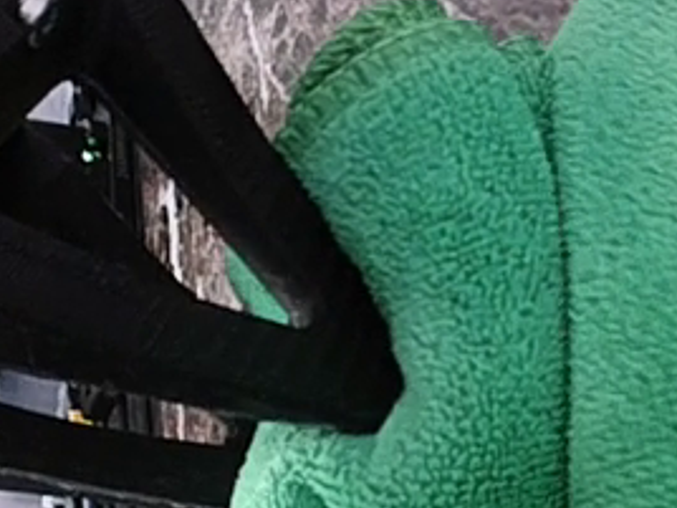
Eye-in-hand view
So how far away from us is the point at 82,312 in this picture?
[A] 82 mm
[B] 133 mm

[A] 82 mm

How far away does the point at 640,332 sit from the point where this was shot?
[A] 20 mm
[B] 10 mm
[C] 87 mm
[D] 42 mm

[C] 87 mm

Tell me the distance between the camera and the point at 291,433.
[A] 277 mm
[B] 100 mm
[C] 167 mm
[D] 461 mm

[B] 100 mm

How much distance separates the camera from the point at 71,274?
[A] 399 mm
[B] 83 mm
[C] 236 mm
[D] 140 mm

[B] 83 mm

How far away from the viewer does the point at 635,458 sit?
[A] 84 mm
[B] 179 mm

[A] 84 mm

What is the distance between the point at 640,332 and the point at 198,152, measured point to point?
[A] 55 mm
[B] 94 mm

[A] 55 mm

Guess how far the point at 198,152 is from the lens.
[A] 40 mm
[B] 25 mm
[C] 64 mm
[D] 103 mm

[D] 103 mm

